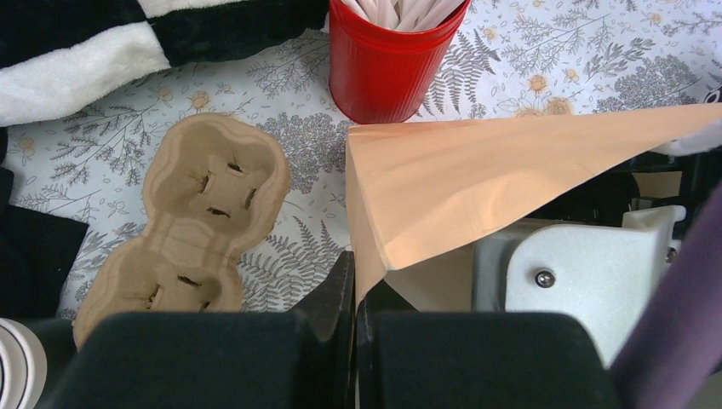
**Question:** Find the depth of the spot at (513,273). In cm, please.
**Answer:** approx. 9.8 cm

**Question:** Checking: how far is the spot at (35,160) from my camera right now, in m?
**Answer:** approx. 0.355 m

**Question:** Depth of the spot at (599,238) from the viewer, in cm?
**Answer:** approx. 9.2 cm

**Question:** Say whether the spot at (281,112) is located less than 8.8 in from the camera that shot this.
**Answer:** no

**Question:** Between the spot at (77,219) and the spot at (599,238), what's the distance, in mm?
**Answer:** approx. 421 mm

